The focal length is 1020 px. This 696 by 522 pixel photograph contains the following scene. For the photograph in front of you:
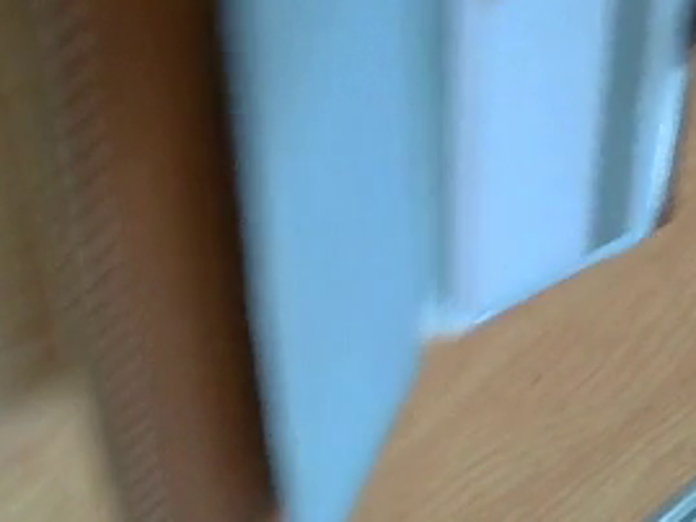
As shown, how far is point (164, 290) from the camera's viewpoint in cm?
11.1

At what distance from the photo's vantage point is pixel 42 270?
0.15 meters

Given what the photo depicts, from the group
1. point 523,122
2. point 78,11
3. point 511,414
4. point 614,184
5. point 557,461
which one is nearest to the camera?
point 78,11

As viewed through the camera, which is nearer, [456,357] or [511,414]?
[456,357]

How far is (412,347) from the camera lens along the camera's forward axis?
17.6 centimetres

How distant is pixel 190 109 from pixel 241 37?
1.2 centimetres

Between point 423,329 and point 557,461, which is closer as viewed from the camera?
point 423,329

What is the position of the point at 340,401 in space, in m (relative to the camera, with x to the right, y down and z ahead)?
(-0.001, 0.020, 0.142)

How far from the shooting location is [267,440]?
0.454 ft

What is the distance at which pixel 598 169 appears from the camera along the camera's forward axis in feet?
0.63

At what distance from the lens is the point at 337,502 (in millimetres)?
148

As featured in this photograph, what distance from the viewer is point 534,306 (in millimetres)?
225

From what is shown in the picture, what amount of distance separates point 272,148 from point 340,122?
0.066 ft

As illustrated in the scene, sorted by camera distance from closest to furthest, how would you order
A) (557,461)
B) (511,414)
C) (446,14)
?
(446,14) < (511,414) < (557,461)

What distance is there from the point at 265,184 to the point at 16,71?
4.8cm

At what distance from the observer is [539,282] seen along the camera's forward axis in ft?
0.65

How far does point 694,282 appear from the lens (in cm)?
26.2

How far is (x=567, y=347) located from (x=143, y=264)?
0.15 m

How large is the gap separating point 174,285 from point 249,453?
0.03 m

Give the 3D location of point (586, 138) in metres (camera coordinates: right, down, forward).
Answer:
(0.045, -0.023, 0.187)

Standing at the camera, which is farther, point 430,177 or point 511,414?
point 511,414

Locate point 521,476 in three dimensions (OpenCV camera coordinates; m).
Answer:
(0.045, 0.056, 0.257)

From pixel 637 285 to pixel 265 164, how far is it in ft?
0.54
